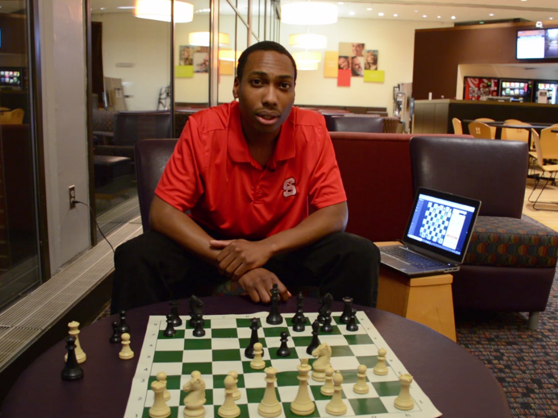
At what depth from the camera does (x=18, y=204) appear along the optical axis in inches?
91.3

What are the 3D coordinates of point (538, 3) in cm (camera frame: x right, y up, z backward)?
(574, 456, -1185)

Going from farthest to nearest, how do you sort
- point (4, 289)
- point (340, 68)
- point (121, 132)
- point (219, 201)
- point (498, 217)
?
1. point (340, 68)
2. point (121, 132)
3. point (498, 217)
4. point (4, 289)
5. point (219, 201)

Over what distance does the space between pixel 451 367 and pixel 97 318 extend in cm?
182

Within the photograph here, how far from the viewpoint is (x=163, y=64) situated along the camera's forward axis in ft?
16.8

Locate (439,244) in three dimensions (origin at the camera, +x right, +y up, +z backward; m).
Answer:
(0.69, -0.15, -2.30)

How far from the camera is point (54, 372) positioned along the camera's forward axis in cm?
101

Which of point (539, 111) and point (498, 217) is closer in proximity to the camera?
point (498, 217)

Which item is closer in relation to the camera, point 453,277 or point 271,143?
point 271,143

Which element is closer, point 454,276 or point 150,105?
point 454,276

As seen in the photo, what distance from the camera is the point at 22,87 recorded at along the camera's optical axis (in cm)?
226

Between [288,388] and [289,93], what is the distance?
1.06 m

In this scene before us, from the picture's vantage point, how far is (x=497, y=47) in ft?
41.0

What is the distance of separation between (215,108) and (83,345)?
3.38 feet

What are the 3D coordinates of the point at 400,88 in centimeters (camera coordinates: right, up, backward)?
(334, 331, -1480)

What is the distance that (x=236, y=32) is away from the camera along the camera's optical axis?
821 cm

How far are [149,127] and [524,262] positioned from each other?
3.60 meters

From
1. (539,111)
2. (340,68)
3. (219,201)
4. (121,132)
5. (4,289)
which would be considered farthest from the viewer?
(340,68)

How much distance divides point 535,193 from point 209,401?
697cm

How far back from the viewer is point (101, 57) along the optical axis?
346cm

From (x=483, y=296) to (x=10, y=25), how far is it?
235 centimetres

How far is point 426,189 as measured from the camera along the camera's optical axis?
2.43 m

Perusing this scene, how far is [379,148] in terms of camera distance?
9.69 ft
